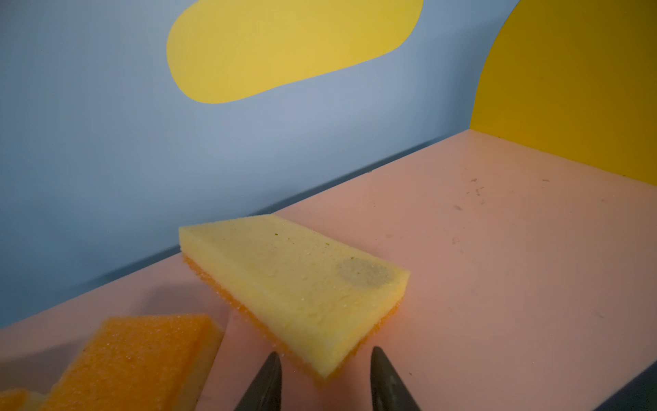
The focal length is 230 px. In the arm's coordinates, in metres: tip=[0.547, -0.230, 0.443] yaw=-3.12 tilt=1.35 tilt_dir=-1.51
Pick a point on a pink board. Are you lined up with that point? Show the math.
Pink board: at (497, 249)
Going straight down, the gripper lands at: (330, 381)
Gap right in the image ≈ 0.110 m
Gap up in the image ≈ 0.065 m
Image right, in the arm's axes = (cos(yaw), sin(yaw)) = (cos(-3.12), sin(-3.12)) = (-1.000, -0.022)
Image up, in the arm's axes = (-sin(yaw), cos(yaw)) = (0.022, -1.000)
Move = gap right × image right + gap up × image up = 0.110 × (-1.000, -0.022) + 0.065 × (0.022, -1.000) = (-0.109, -0.067) m
New position = tip + move = (0.547, -0.230) + (-0.109, -0.067) = (0.438, -0.297) m
Length of the move = √((-0.109)² + (-0.067)²) = 0.128 m
Lined up (within 0.02 m)? 0.128 ≥ 0.02, so no
